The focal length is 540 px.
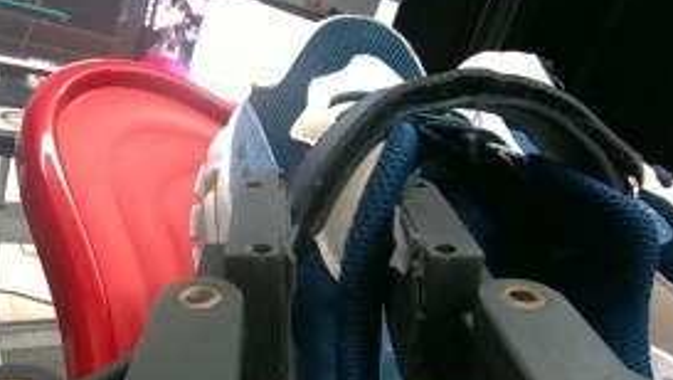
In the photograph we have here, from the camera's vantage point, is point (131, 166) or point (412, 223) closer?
point (412, 223)

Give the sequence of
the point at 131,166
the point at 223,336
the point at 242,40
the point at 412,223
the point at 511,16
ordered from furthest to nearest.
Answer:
the point at 242,40 → the point at 511,16 → the point at 131,166 → the point at 412,223 → the point at 223,336

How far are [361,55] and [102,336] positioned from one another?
5.21 inches

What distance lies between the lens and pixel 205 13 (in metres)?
1.669

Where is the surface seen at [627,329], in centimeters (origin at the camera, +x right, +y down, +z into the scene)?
(5.8, 2.8, 10.9)

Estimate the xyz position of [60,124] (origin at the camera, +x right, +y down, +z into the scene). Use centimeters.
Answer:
(-11.6, -2.8, 21.8)

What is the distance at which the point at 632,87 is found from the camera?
131.7cm

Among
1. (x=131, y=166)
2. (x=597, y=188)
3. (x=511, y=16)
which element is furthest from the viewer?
(x=511, y=16)

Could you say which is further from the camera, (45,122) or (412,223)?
(45,122)

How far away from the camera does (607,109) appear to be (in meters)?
1.358

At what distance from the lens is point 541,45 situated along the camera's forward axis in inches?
56.53

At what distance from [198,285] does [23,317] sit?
1878 millimetres

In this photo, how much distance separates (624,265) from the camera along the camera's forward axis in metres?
0.109

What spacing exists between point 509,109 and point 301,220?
0.171 ft

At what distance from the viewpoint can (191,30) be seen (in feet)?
5.453

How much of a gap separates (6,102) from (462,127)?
1.408m

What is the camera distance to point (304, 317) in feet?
0.319

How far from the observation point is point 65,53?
144.5 centimetres

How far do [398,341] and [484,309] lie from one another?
2.2cm

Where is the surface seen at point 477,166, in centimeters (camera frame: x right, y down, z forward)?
(3.4, -0.5, 13.4)

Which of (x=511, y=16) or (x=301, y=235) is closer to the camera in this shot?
(x=301, y=235)

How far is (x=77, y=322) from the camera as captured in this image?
0.580 ft

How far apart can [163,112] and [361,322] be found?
0.684 ft
